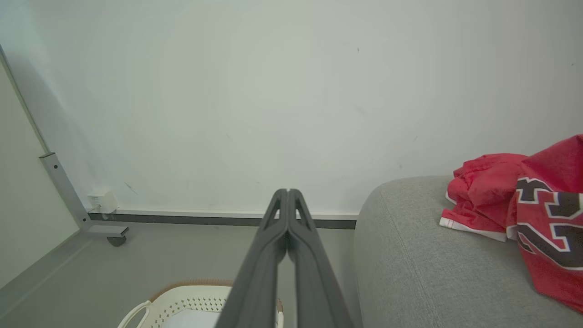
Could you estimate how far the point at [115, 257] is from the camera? approximately 799 mm
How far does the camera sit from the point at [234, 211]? approximately 884 mm
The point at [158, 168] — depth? approximately 838 mm
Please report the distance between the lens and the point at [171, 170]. approximately 836 mm
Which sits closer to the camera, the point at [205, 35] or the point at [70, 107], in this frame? the point at [205, 35]
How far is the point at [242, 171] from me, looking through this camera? approximately 794 mm
